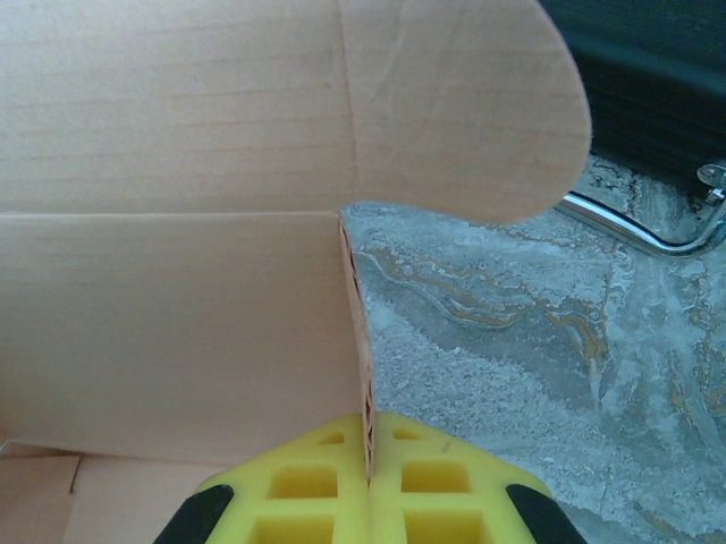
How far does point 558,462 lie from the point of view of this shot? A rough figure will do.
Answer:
Approx. 18 centimeters.
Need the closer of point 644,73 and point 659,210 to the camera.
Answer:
Point 644,73.
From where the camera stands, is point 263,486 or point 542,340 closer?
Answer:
Point 263,486.
